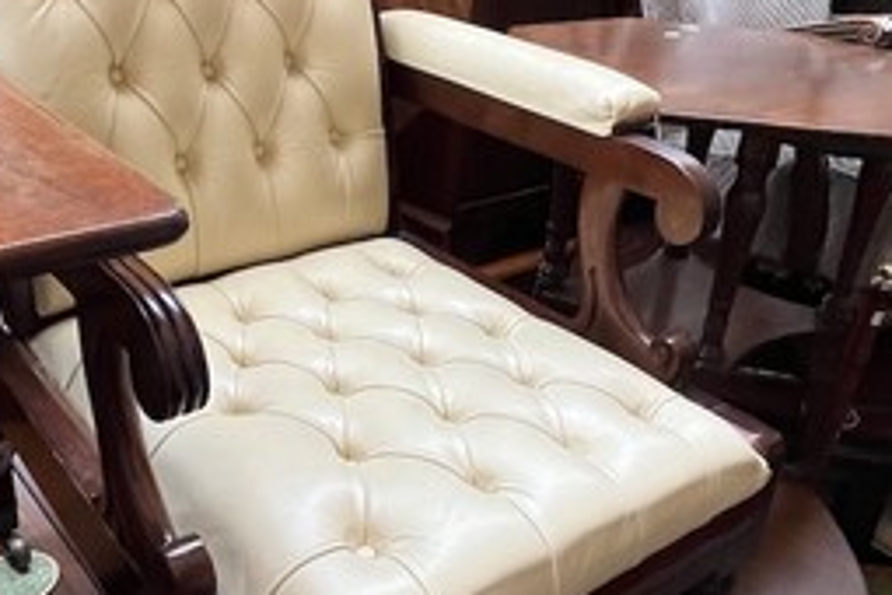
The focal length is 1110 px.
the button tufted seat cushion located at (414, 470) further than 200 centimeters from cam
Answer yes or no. No
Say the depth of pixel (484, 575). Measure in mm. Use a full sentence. From where the picture was taken, pixel (484, 575) is about 798 millimeters away.
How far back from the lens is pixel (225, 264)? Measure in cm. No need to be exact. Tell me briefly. The distance between the lens and pixel (225, 264) is 118 centimeters.
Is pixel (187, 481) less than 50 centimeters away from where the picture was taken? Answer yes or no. No
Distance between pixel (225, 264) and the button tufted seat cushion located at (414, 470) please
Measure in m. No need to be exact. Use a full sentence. A string stretched from pixel (225, 264) to the button tufted seat cushion located at (414, 470) would measure 0.40 meters.
